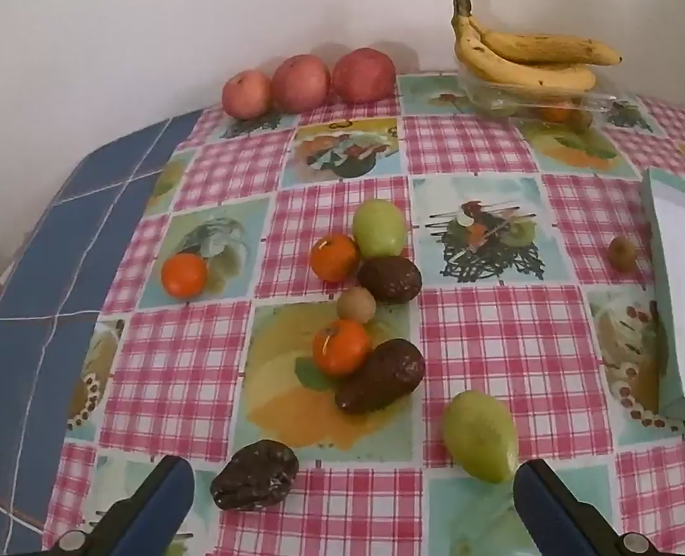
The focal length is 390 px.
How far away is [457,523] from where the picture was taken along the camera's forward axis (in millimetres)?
169

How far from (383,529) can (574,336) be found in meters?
0.17

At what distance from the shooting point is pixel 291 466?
0.19m

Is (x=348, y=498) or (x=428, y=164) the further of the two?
(x=428, y=164)

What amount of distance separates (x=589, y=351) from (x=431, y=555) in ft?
0.54

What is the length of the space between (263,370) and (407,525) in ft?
0.45

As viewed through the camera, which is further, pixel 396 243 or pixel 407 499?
pixel 396 243

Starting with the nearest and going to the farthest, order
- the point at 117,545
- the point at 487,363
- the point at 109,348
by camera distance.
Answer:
the point at 117,545 < the point at 487,363 < the point at 109,348

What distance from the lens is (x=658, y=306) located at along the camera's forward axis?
0.21m

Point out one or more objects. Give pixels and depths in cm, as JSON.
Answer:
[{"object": "green pear-shaped fruit", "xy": [479, 443], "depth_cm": 16.8}, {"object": "bananas", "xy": [525, 54], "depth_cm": 34.5}, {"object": "wrinkled dark fruit", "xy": [253, 476], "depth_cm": 18.0}]

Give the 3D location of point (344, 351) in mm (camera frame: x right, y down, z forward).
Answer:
(1, 42, 216)

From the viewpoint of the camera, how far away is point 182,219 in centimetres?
37.2

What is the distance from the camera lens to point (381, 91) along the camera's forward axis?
43.3 cm

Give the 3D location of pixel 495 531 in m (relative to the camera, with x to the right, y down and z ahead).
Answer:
(0.083, 0.132, 0.161)

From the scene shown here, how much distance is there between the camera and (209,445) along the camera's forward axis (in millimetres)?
223

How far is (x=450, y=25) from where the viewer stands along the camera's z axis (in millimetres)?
431

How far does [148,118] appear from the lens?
563 mm

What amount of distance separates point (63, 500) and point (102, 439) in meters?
0.07
